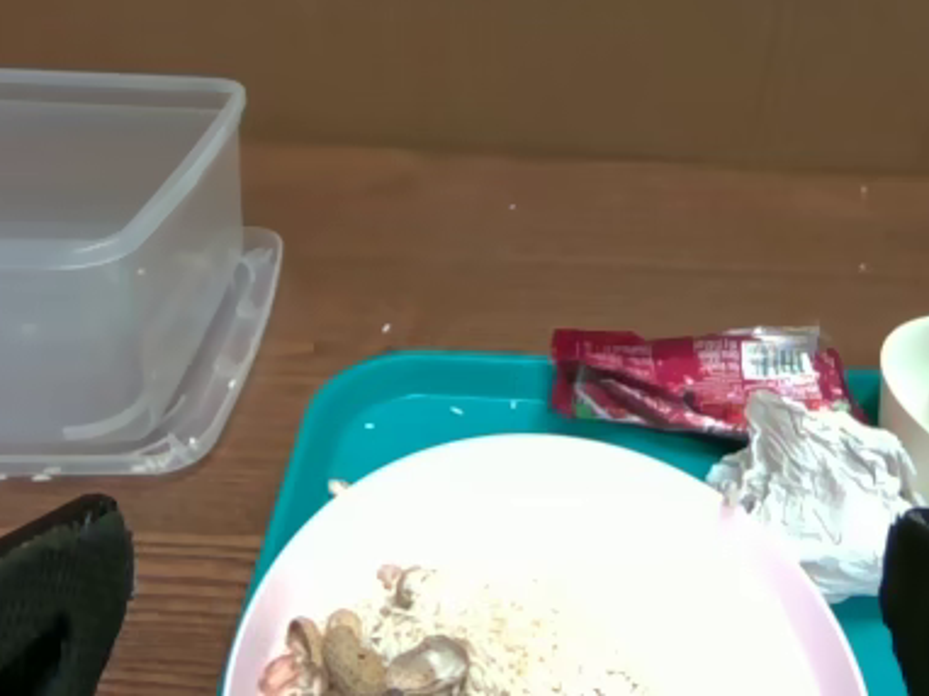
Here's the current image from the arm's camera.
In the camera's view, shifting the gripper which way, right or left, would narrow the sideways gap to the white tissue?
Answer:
right
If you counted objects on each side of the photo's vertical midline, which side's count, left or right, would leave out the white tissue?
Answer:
left
